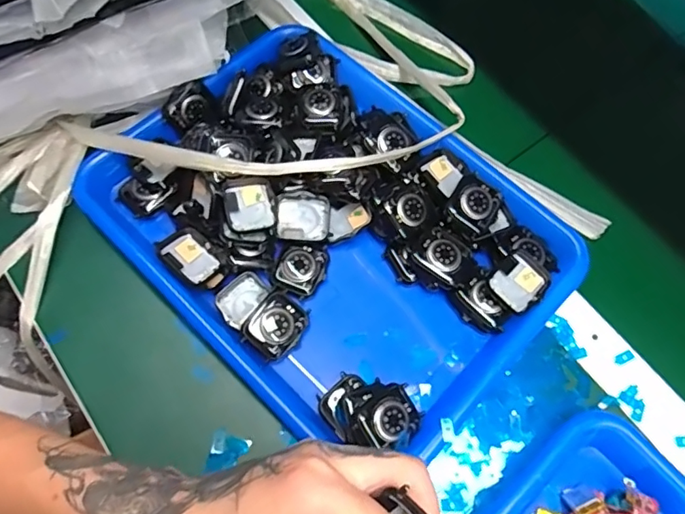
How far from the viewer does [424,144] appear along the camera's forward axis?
0.41 metres

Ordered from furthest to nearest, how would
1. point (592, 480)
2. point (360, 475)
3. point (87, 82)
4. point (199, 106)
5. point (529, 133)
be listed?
point (529, 133) → point (199, 106) → point (87, 82) → point (592, 480) → point (360, 475)

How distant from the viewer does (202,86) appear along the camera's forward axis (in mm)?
420

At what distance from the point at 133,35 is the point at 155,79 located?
0.04 meters

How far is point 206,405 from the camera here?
1.172ft

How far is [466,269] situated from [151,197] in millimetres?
248

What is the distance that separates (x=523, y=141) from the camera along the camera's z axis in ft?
1.56

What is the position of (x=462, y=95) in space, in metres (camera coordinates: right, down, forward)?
(0.113, -0.151, 0.491)

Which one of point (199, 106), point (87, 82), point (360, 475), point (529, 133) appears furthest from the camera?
point (529, 133)

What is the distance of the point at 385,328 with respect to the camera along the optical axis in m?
0.39

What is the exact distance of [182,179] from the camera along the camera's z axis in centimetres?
40.2

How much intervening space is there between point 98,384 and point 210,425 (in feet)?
0.31

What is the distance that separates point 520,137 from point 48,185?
39.5 centimetres

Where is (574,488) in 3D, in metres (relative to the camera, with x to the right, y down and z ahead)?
(0.153, 0.153, 0.345)

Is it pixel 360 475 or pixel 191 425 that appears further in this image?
pixel 191 425

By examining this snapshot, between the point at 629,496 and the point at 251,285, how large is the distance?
288 mm

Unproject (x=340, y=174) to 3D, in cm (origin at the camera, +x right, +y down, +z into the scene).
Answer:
(-0.2, -6.2, 39.4)

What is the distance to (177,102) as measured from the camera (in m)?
0.41

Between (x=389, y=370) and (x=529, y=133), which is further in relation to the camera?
(x=529, y=133)

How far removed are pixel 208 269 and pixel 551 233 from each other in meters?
0.26

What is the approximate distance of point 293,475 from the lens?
214 mm

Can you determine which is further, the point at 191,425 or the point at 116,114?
the point at 116,114

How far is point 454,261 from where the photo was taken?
37.9 cm
